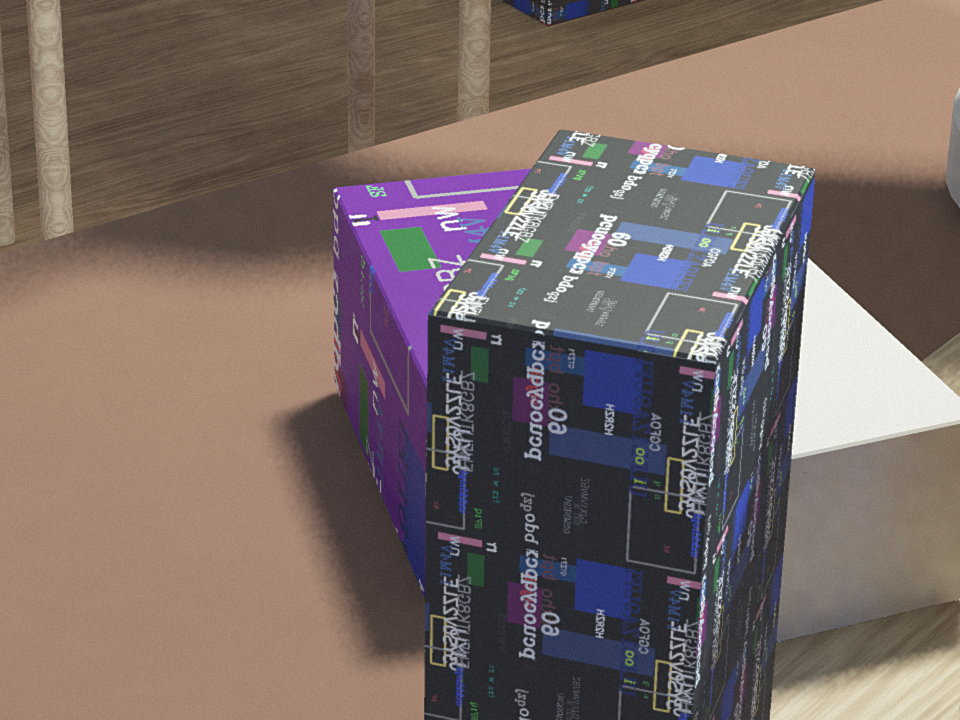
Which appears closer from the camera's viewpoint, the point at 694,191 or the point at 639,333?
the point at 639,333

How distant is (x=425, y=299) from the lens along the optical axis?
32.93 inches

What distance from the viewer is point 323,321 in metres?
0.977

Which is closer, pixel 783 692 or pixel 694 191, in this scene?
pixel 694 191

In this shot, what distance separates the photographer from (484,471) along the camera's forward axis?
2.037ft

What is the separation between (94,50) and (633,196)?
9.072 ft

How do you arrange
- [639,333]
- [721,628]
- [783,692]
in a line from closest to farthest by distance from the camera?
1. [639,333]
2. [721,628]
3. [783,692]

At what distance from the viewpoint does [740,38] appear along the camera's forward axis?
3420mm

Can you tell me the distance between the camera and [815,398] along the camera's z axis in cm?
81.0

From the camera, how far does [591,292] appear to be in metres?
0.614

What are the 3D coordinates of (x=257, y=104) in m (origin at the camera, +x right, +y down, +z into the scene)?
(-0.249, -0.286, 3.236)

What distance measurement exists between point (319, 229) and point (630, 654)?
429mm

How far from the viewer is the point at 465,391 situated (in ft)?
2.010

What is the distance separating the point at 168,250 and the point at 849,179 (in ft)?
0.841

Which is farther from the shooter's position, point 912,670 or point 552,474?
point 912,670

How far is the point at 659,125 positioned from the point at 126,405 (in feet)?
0.932

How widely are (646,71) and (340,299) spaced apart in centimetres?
29.3

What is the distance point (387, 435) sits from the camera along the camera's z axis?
2.810 feet

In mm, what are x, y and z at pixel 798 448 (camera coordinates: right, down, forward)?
(87, 24, 786)

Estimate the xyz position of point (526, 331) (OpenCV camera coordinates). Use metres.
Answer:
(0.010, -0.006, 0.601)

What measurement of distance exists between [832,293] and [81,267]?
0.284 metres

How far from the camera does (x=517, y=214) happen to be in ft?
2.118

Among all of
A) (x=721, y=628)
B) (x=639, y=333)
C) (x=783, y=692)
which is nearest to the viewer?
(x=639, y=333)
